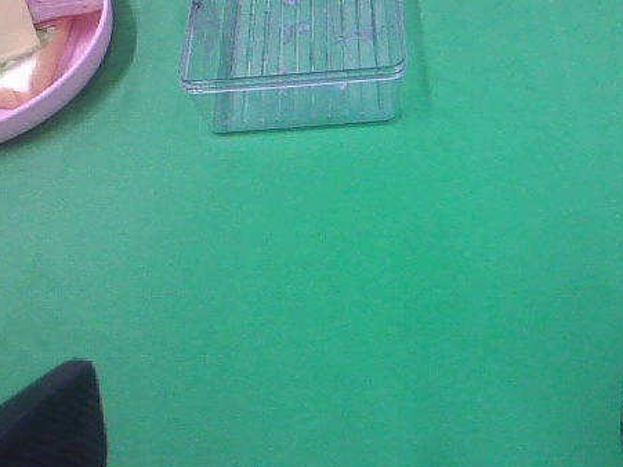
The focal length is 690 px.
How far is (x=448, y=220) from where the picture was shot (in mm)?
387

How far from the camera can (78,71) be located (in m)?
0.451

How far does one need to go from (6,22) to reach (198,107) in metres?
0.159

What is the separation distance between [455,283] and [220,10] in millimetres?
270

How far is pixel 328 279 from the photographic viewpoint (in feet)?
1.232

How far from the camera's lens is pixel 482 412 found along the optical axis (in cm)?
32.6

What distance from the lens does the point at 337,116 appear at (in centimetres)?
43.3

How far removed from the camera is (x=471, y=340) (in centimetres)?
34.6

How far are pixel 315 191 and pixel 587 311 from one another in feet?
0.541

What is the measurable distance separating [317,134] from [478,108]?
0.103 metres

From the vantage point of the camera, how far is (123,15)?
51.7 centimetres

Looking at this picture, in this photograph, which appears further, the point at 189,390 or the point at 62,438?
the point at 189,390

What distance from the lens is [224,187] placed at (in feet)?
1.375

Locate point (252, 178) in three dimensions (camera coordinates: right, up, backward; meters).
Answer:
(-0.036, 0.033, -0.420)

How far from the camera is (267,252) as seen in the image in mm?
390

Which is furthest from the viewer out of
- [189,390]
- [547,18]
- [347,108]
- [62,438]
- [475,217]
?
[547,18]

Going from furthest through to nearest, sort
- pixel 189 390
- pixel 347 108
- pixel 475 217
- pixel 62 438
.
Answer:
pixel 347 108, pixel 475 217, pixel 189 390, pixel 62 438

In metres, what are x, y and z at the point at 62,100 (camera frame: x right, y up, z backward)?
(-0.159, 0.086, -0.453)

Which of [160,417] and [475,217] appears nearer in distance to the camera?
[160,417]

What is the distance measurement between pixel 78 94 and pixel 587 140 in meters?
0.332

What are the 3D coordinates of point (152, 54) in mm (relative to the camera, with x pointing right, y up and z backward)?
(-111, 126, -491)

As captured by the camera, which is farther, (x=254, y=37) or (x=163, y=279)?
(x=254, y=37)

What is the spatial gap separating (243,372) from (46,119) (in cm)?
23.1
